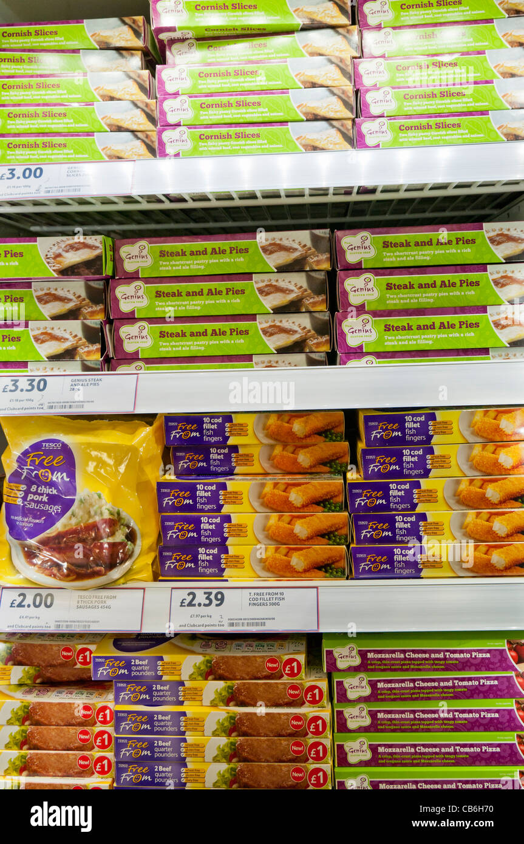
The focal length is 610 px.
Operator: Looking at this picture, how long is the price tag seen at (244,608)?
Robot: 0.133m.
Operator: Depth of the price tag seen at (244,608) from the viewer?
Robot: 0.556m.
